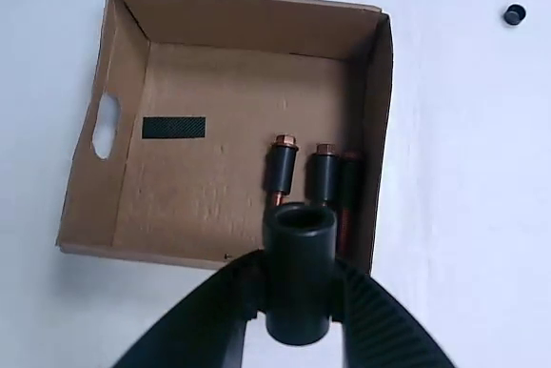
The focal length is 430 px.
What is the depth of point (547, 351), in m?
0.304
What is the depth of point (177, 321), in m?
0.099
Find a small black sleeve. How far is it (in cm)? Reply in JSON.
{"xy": [514, 16], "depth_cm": 34.0}
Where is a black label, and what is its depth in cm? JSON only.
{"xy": [173, 129], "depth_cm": 32.8}
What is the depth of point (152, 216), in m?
0.318
